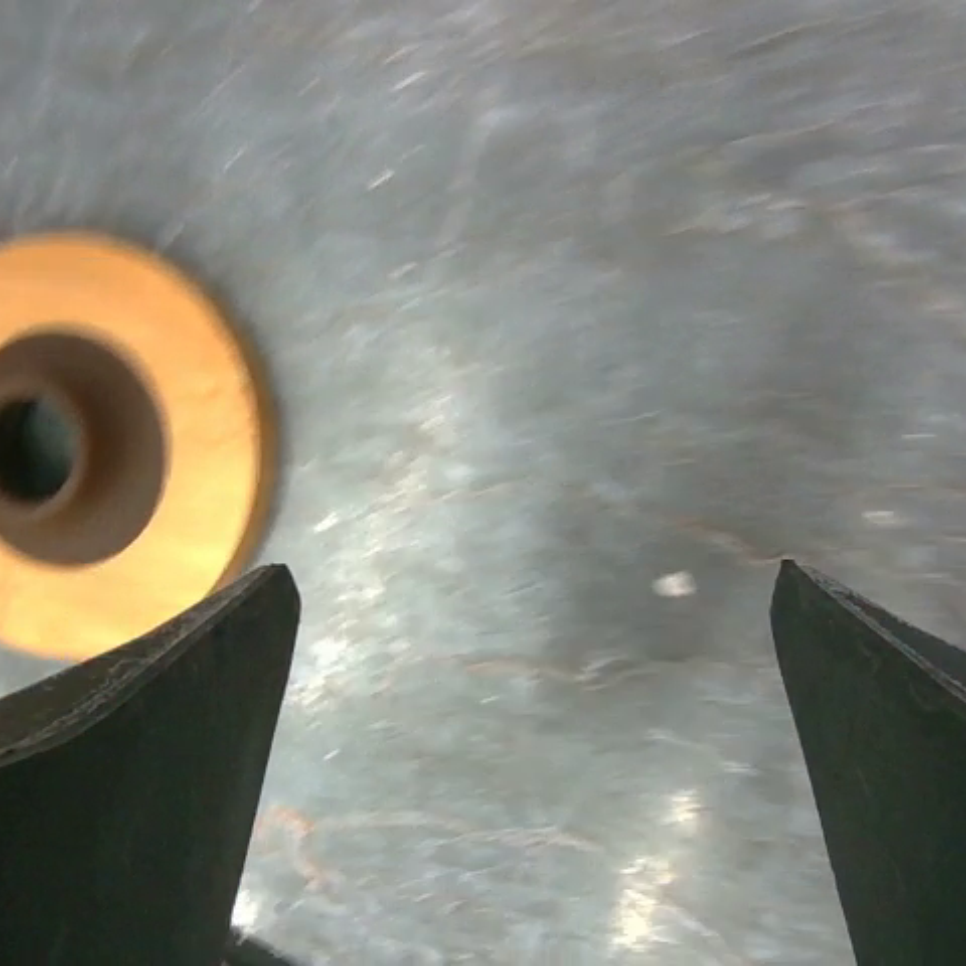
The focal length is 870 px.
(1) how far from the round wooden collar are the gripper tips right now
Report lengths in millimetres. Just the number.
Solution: 155
